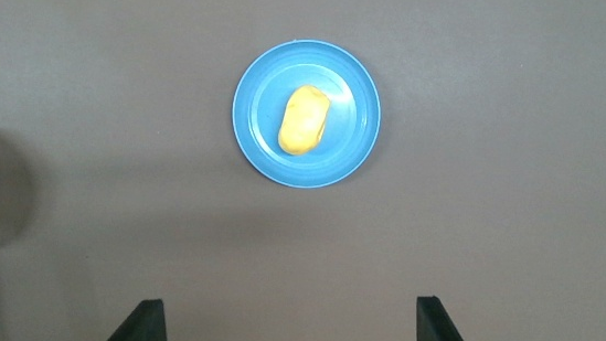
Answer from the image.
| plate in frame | yes |
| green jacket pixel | can't see any green jacket |
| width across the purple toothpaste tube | not visible |
